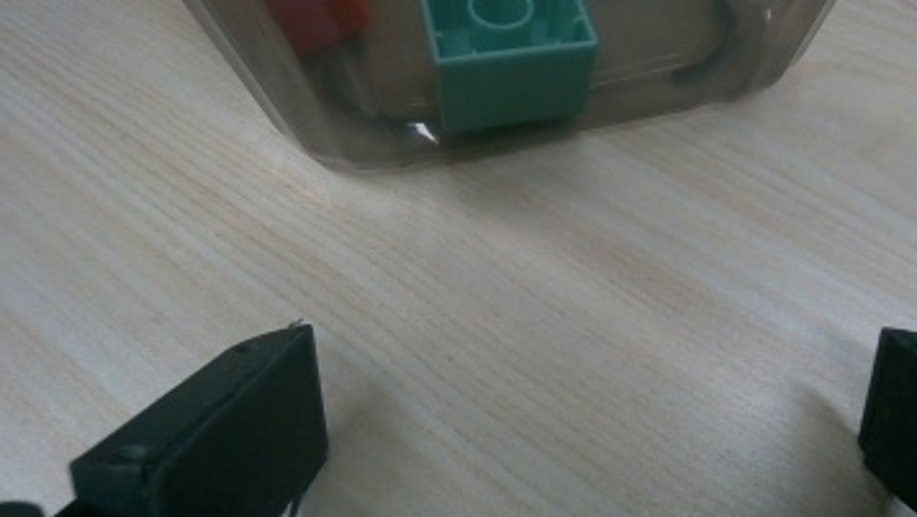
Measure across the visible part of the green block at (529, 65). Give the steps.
Physical size ≈ 2.9 cm
Edge pixels: (437, 65), (592, 65)
Apparent size = 592 - 437 = 155 px
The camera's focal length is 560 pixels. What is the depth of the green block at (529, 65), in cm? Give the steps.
Depth = focal length * physical size / apparent size = 560 * 2.9 / 155 = 10.5 cm
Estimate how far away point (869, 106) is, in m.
0.13
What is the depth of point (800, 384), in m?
0.10
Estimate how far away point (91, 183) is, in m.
0.12
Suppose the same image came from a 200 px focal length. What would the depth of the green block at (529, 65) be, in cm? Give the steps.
Depth = focal length * physical size / apparent size = 200 * 2.9 / 155 = 3.7 cm
